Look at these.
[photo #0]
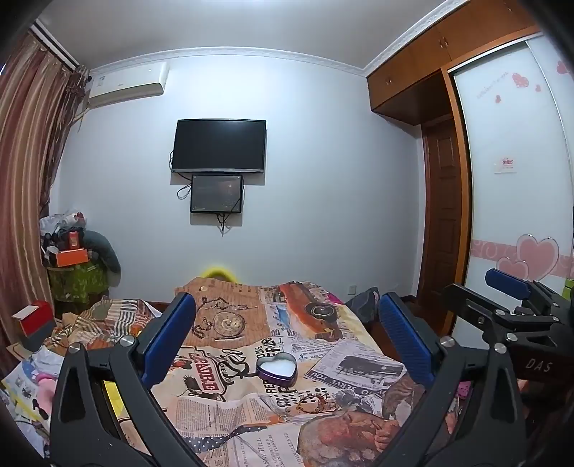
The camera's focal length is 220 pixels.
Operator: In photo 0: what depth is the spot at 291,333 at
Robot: 2.4 ft
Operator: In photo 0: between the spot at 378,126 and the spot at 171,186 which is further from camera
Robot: The spot at 378,126
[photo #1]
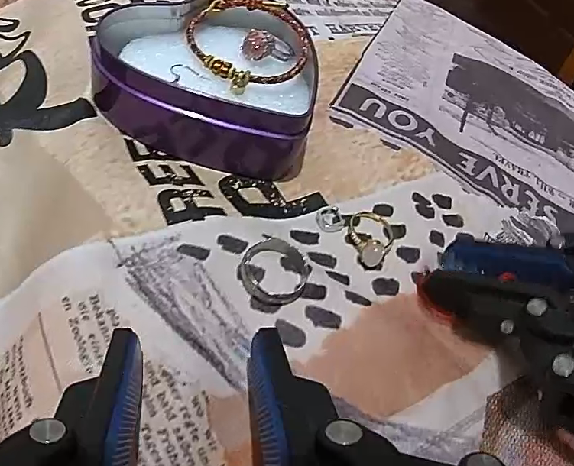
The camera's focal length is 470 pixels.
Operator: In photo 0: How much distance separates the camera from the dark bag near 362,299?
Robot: 5.8 ft
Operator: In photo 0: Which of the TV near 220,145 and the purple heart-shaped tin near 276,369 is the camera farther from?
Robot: The TV
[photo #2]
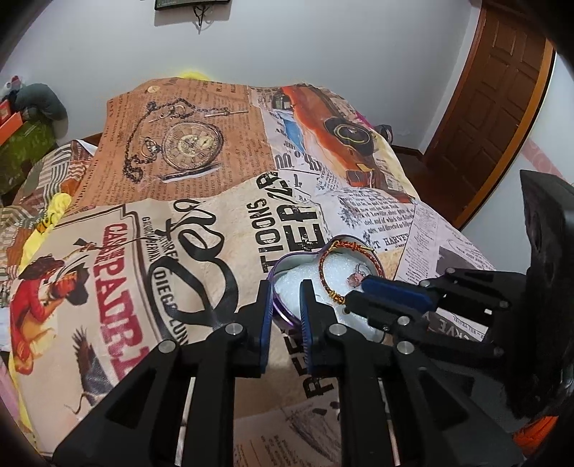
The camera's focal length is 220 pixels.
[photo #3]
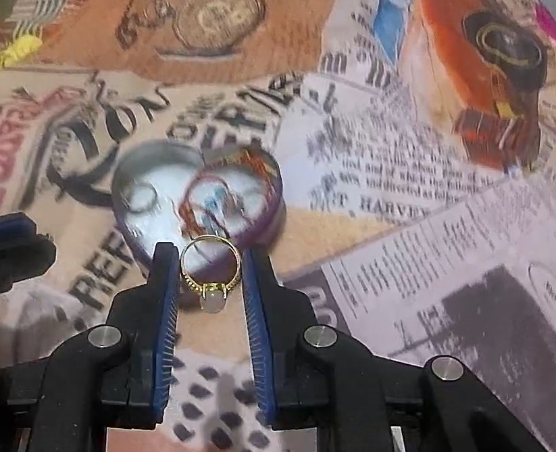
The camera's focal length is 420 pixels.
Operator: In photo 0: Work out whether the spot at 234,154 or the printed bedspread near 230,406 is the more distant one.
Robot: The spot at 234,154
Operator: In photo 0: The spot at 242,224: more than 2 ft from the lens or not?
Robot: Yep
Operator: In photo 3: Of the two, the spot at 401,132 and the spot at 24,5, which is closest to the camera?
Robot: The spot at 401,132
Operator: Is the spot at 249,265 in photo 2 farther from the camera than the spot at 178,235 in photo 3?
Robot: Nope
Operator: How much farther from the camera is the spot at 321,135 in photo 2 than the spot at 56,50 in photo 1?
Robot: 1.1 ft
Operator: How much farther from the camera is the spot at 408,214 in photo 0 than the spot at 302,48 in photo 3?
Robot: 5.3 ft
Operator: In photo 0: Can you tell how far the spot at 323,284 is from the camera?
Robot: 6.2 ft
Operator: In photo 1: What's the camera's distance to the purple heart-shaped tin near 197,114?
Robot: 0.6 ft
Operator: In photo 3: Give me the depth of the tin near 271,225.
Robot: 0.8 ft
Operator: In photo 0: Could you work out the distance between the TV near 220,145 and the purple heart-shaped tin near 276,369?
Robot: 5.0 ft
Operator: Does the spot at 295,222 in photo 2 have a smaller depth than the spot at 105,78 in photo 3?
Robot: Yep
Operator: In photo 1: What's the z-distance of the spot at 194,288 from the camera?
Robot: 0.5 ft
